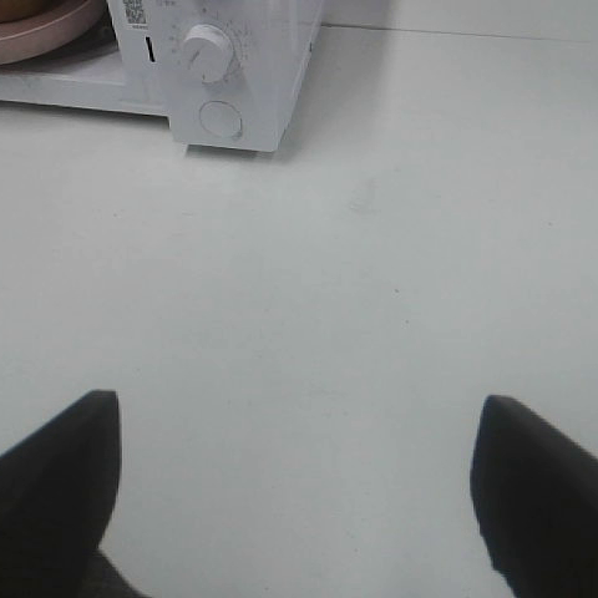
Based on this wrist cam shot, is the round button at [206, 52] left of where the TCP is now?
yes
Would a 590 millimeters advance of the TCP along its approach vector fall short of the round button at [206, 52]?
no
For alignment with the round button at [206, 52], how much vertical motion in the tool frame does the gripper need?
62 millimeters up
